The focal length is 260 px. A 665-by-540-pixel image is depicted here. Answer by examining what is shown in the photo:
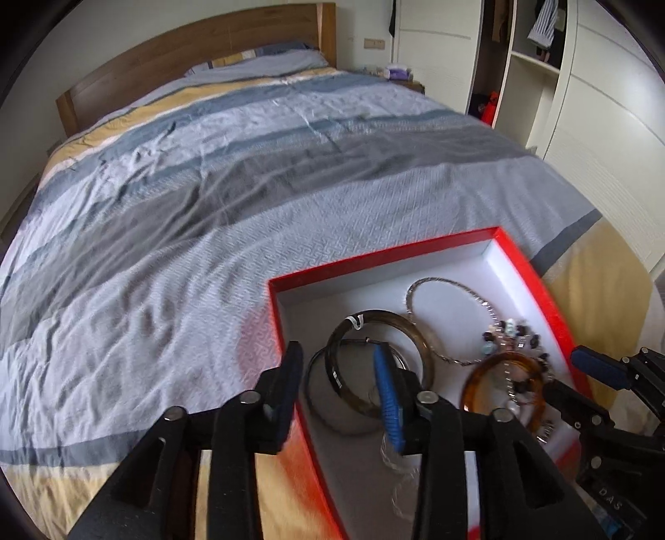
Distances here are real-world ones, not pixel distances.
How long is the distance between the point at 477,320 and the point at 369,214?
144 millimetres

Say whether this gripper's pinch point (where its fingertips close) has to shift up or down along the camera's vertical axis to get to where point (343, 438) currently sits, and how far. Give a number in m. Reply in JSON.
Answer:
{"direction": "down", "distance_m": 0.063}

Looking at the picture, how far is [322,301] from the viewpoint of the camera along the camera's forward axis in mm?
190

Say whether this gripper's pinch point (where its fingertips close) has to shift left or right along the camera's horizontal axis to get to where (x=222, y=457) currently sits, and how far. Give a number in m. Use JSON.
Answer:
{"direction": "left", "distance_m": 0.028}

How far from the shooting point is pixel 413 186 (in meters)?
0.277

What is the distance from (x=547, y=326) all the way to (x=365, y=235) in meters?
0.186

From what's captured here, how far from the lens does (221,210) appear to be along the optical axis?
0.872ft

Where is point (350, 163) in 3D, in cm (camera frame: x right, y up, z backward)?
(1.6, 16.1, -31.6)

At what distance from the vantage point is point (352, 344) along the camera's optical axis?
17.6 centimetres

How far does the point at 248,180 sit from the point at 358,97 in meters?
0.511

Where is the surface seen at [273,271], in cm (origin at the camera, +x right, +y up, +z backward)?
(-5.5, 1.0, -21.3)

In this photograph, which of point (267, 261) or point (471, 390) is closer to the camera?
point (471, 390)

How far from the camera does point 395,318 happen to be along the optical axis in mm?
178

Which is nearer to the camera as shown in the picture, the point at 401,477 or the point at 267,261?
the point at 401,477

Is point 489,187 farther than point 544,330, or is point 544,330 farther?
point 489,187

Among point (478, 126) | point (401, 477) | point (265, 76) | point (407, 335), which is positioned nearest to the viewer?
point (401, 477)

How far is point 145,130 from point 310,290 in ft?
3.085

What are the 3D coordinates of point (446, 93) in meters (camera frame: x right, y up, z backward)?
(0.648, 1.143, -1.125)

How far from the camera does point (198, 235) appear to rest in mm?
243

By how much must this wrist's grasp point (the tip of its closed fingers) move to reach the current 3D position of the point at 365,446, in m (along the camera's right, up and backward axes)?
(0.018, -0.068, -0.007)

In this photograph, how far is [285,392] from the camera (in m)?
0.080

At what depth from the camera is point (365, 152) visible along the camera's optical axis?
0.340 meters

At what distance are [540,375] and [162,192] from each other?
50.3 centimetres

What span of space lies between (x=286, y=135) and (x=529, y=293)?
43.8 centimetres

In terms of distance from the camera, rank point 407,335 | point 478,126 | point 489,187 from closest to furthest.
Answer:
point 407,335
point 489,187
point 478,126

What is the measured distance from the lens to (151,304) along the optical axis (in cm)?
19.2

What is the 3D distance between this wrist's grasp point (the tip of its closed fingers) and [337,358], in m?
0.035
